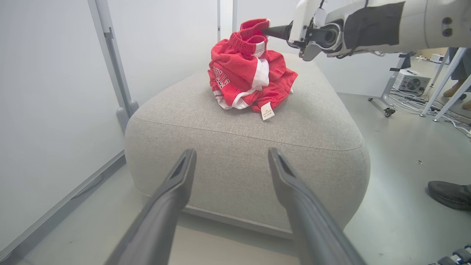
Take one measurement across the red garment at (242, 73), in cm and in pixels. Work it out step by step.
True size ≈ 17.5 cm
Opposite edges: (212, 89), (280, 54)
Apparent size = √((280 − 212)² + (89 − 54)²) = 76 px
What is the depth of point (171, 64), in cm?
92.9
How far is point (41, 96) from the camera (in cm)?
42.1
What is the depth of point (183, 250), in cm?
48.1
